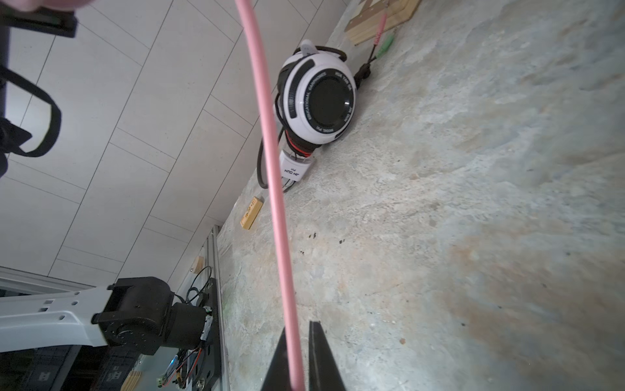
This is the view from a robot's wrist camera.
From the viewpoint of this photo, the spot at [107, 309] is 30.2 cm away.
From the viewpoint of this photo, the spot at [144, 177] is 54.8 cm away.
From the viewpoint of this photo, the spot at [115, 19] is 43.5 cm away.
